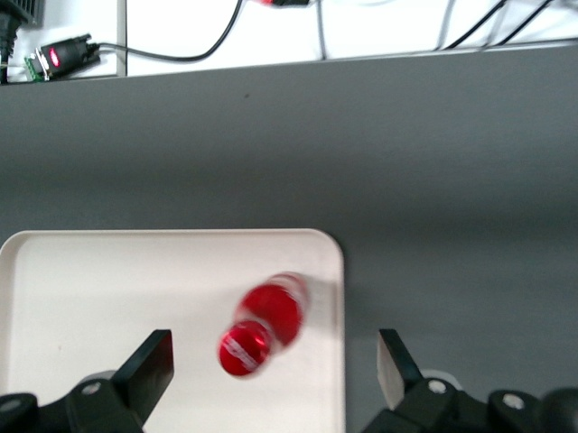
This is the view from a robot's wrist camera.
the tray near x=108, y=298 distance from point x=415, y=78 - 41.0cm
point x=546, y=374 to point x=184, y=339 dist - 36.5cm
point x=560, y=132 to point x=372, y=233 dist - 22.0cm
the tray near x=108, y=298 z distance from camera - 37.8cm
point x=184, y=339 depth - 36.8cm
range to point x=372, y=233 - 36.2cm
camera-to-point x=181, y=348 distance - 36.7cm
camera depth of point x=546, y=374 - 33.7cm
